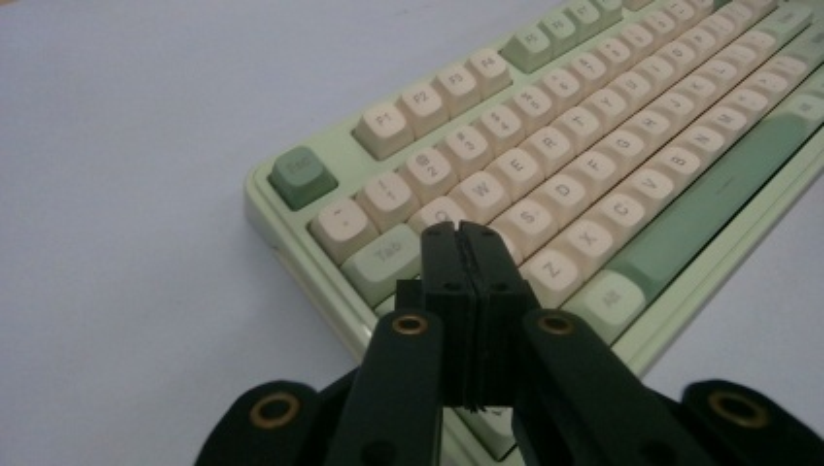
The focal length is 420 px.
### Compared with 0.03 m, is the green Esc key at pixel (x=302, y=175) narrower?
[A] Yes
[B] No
[A] Yes

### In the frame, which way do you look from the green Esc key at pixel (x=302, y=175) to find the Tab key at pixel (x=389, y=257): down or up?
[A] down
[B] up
[A] down

